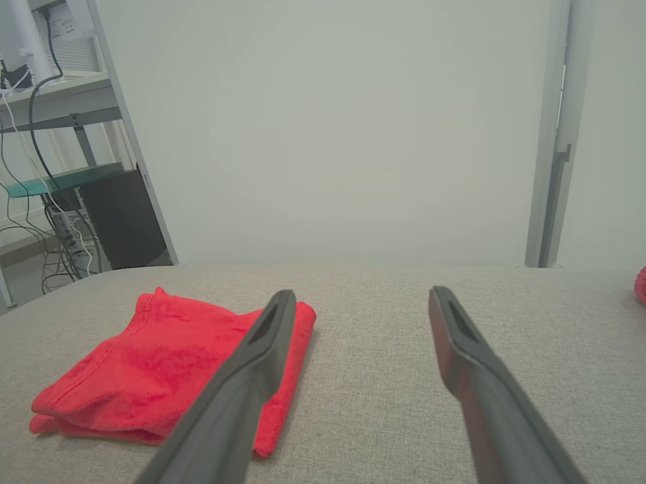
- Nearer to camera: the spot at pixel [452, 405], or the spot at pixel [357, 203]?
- the spot at pixel [452, 405]
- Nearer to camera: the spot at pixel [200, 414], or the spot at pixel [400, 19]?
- the spot at pixel [200, 414]
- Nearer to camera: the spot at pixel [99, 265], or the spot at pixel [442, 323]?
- the spot at pixel [442, 323]
